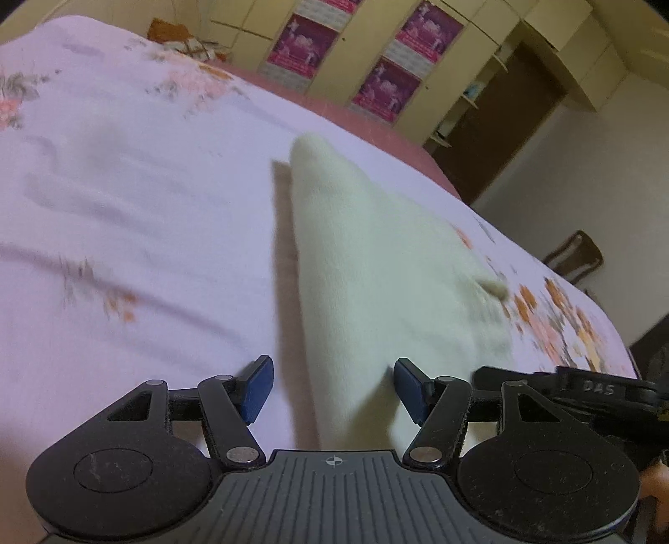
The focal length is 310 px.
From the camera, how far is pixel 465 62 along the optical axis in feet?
6.115

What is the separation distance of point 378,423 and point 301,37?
2532 millimetres

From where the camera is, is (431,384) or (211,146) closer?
(431,384)

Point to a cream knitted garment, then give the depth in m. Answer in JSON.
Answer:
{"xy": [376, 268], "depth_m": 0.184}

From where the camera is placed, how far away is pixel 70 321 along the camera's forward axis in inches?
4.05

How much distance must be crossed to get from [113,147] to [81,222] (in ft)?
0.267

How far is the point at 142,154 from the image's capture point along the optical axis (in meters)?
0.183

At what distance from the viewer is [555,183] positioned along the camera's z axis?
2.474m

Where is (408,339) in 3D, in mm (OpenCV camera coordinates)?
(40, 26, 169)

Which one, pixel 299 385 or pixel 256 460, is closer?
pixel 256 460

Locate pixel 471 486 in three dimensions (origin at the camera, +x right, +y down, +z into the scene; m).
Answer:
(0.027, 0.039, 0.050)

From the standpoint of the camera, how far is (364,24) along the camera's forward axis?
1.669m

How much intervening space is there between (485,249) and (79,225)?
500 millimetres

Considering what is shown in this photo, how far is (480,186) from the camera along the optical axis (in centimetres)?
327.8

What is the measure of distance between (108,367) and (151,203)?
4.21 inches

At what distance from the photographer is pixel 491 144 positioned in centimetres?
285.6

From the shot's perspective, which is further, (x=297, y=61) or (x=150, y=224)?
(x=297, y=61)

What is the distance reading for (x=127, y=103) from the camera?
0.201 meters

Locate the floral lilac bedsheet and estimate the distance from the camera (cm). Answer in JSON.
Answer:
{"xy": [125, 201], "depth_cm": 15.4}
